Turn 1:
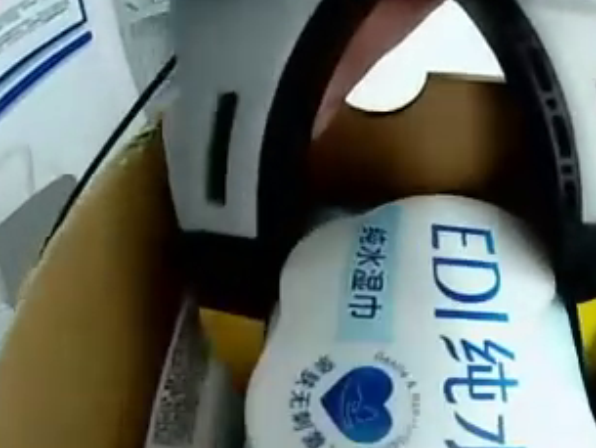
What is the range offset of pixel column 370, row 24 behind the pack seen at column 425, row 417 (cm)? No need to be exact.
3 cm
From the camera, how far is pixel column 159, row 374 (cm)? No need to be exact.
13 cm
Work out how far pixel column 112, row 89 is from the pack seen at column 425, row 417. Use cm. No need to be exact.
225 cm
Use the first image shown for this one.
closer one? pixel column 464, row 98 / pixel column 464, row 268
Pixel column 464, row 268
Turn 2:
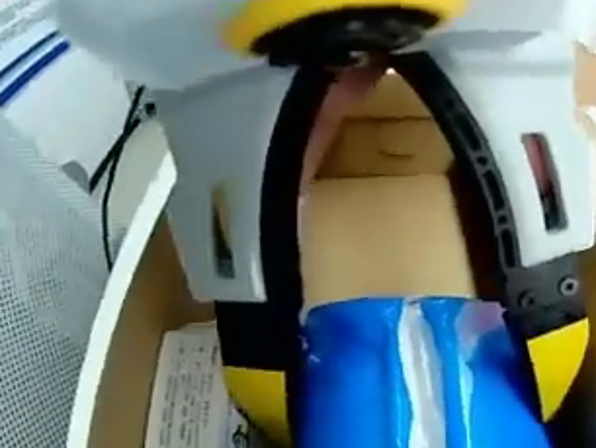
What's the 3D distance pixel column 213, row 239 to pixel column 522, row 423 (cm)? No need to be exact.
10 cm
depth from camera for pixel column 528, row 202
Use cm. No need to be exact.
9 cm
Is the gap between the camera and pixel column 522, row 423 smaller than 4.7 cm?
Nope
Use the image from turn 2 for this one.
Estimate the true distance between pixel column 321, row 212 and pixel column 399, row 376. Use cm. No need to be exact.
16 cm
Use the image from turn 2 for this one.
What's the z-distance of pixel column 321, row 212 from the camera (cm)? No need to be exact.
26 cm
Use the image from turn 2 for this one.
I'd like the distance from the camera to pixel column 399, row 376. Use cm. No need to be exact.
10 cm
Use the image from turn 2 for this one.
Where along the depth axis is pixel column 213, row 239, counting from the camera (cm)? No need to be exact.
11 cm
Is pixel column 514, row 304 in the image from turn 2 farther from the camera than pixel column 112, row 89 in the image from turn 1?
Nope
